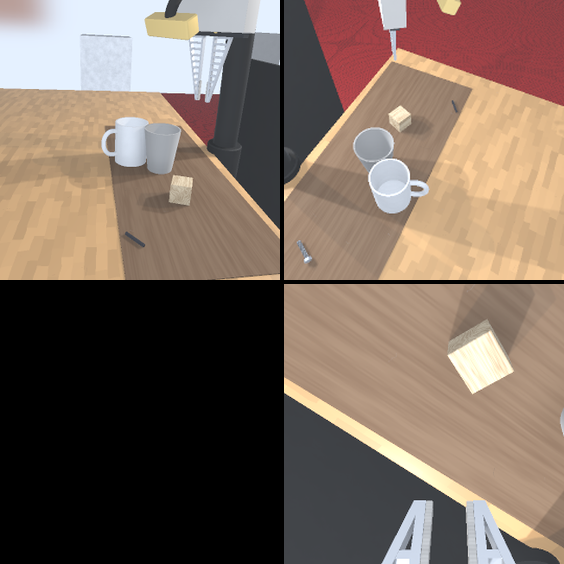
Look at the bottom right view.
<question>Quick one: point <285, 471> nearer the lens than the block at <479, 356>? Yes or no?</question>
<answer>no</answer>
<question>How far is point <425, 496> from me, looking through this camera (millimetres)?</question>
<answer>Close to 962 millimetres.</answer>
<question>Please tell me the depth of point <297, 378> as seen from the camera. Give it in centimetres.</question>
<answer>Close to 32.6 centimetres.</answer>
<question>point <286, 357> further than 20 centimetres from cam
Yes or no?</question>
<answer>yes</answer>
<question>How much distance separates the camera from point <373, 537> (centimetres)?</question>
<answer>Around 75.9 centimetres.</answer>
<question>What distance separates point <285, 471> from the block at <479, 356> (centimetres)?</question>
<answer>Roughly 59.4 centimetres.</answer>
